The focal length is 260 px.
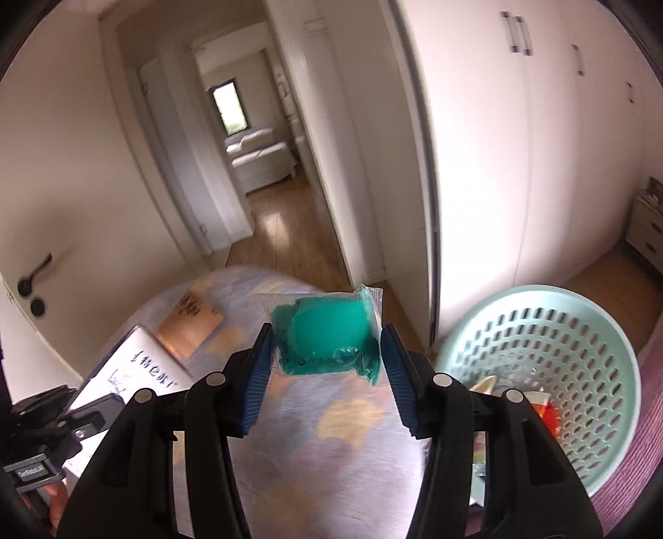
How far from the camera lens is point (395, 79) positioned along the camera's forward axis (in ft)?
1.47

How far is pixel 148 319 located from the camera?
14.78 inches

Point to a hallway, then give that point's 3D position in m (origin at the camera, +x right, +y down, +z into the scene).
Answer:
(264, 216), at (-0.739, -0.589, 2.756)

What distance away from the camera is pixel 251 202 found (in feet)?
10.73

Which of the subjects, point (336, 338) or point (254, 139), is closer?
point (336, 338)

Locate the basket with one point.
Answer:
[551, 373]

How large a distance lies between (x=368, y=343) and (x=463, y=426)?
6.5 centimetres

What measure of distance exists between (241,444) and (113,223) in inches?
36.07

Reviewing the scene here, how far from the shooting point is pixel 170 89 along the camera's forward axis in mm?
1450

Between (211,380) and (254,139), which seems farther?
(254,139)

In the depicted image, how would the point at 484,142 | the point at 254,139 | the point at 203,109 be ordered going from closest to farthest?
the point at 484,142 < the point at 203,109 < the point at 254,139

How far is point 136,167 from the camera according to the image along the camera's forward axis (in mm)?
820

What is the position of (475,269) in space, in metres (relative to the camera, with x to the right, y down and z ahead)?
(0.435, 0.002, 0.684)

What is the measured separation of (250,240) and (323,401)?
2.32 m

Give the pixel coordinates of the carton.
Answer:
(136,373)

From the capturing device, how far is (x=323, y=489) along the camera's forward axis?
14.2 cm

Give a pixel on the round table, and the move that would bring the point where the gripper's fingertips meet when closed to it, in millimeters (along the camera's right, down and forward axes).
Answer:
[331, 452], offset (-1, 111, 38)

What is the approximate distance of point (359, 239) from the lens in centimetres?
125.0

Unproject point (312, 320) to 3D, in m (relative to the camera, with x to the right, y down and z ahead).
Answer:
(-0.009, 0.024, 0.115)

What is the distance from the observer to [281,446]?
7.05 inches

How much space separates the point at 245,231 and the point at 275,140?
257.6 cm
